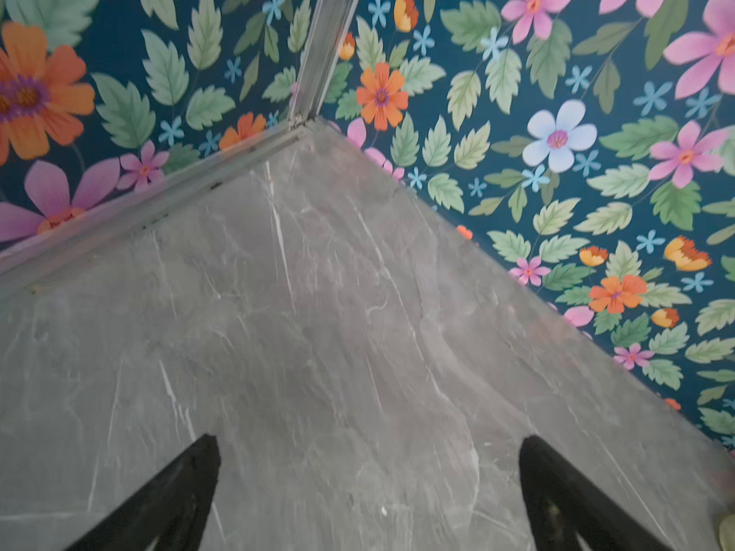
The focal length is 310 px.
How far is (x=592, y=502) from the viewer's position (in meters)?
0.06

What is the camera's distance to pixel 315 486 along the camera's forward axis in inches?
9.27

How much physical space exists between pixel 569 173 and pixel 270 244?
428 millimetres

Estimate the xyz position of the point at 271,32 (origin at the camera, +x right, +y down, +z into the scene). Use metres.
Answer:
(-0.120, -0.285, 0.390)

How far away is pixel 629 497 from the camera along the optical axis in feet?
1.24

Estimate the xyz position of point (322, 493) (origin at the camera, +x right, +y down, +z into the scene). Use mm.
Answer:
(-34, 156, 235)

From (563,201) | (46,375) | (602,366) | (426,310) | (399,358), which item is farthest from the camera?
(602,366)

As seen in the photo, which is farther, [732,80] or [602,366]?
[602,366]

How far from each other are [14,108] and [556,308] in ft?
2.33

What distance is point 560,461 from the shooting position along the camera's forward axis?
7.6cm

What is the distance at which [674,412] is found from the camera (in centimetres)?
53.3

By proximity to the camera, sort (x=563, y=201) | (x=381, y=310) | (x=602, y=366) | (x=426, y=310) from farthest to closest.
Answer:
(x=602, y=366), (x=563, y=201), (x=426, y=310), (x=381, y=310)

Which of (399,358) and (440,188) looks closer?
(399,358)

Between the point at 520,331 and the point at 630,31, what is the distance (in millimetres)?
359

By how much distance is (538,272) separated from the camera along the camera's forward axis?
54.1 cm

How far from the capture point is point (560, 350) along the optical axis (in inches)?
18.74

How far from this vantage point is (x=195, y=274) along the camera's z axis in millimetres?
280

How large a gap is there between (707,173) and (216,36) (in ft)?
1.98

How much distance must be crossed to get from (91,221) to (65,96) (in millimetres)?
105

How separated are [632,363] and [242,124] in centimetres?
77.0

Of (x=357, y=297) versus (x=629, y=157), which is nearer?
(x=357, y=297)

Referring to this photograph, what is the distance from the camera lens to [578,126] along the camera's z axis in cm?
41.0

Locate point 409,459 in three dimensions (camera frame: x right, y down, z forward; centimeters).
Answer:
(3.8, 15.6, 27.8)
